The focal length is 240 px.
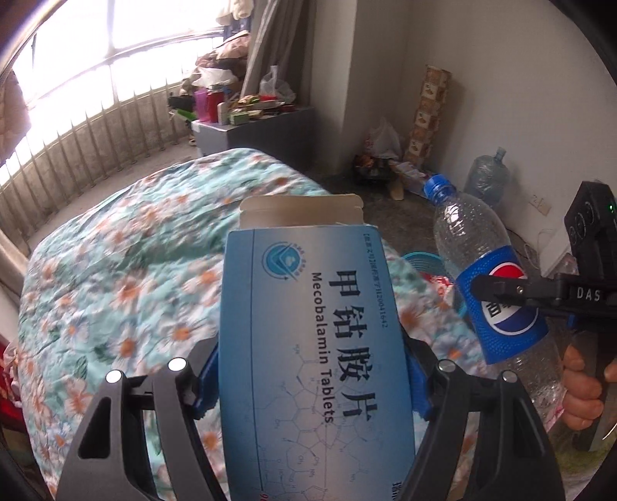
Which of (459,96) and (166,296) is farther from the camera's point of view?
(459,96)

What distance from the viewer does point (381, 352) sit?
0.077 meters

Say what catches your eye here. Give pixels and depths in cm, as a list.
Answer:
- bed (116, 270): 22.4 cm
- basket (422, 260): 67.4 cm
- tablet box (312, 347): 7.6 cm

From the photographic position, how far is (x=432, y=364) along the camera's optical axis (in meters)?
0.074

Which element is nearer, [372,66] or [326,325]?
[326,325]

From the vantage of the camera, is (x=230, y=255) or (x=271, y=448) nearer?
(x=271, y=448)

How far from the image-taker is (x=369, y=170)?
1.175m

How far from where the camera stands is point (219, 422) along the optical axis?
0.479ft

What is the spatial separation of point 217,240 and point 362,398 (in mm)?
247

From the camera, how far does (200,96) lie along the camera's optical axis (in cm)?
80.2

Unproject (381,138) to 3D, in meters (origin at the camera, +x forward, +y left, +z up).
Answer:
(1.263, -0.444, 0.745)

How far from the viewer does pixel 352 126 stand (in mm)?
1170

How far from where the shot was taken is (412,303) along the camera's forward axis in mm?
226

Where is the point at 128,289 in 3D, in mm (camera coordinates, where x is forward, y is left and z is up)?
(215, 210, -34)

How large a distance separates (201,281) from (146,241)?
0.345 ft

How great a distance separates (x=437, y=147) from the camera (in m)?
1.262

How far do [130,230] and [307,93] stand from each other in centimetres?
130.5

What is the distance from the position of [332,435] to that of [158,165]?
194.3 centimetres
